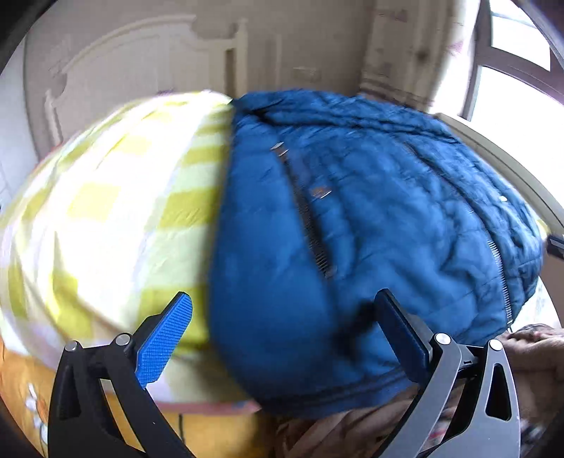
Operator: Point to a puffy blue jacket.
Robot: (370,229)
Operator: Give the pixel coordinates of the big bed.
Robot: (106,218)
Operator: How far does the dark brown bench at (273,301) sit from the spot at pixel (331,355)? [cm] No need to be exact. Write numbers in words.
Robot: no dark brown bench visible
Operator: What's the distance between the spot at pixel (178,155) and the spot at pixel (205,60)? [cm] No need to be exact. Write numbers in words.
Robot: one hundred seven centimetres
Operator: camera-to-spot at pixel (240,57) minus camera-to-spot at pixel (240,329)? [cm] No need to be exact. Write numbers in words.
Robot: seventy-seven centimetres
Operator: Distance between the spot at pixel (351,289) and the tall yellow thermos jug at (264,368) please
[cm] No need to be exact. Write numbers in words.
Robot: not found
